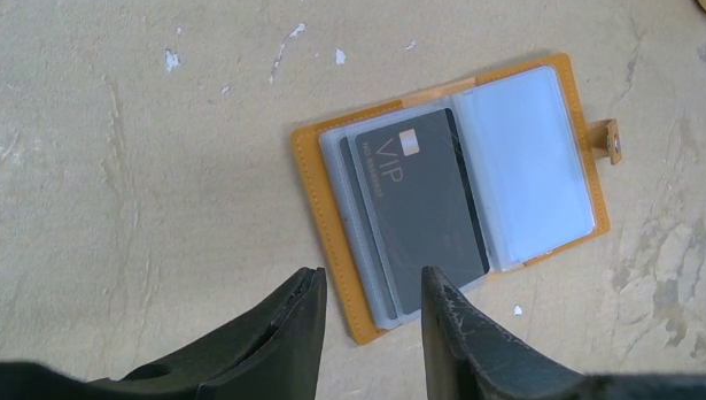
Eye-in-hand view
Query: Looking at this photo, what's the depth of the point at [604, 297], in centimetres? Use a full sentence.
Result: From the viewpoint of this photo, the point at [604, 297] is 28.8 cm away.
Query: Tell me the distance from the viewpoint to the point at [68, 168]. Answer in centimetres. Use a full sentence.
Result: Seen from the camera, the point at [68, 168] lies at a depth of 19.3 cm.
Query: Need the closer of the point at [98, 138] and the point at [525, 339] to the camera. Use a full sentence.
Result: Of the point at [98, 138] and the point at [525, 339], the camera is closer to the point at [98, 138].
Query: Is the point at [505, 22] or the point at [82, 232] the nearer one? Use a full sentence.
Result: Of the point at [82, 232] and the point at [505, 22], the one nearer the lens is the point at [82, 232].
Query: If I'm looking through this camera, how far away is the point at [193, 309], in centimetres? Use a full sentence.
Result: The image puts the point at [193, 309] at a depth of 21.0 cm.
